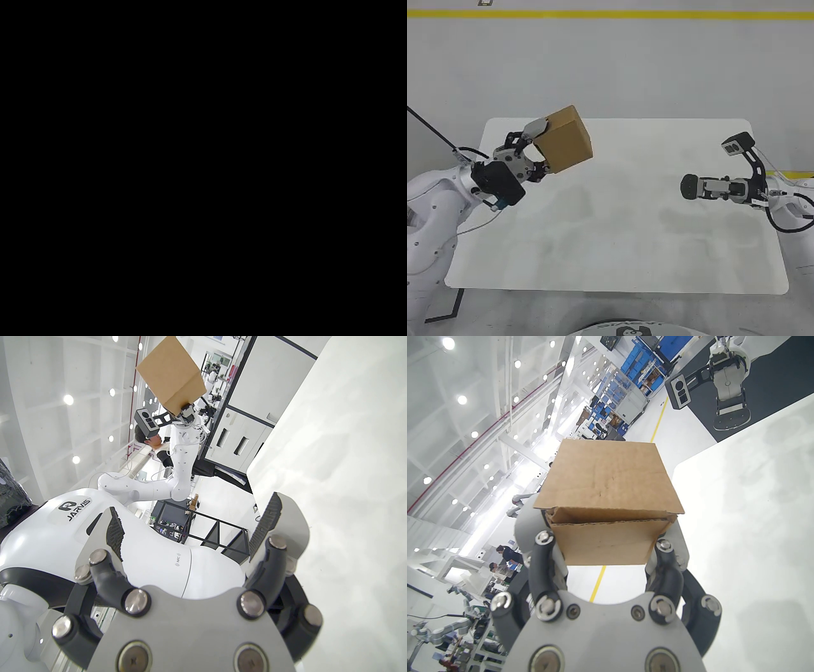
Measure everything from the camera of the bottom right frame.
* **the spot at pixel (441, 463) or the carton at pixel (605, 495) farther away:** the spot at pixel (441, 463)
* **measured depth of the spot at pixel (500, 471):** 697 centimeters
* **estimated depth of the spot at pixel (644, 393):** 644 centimeters
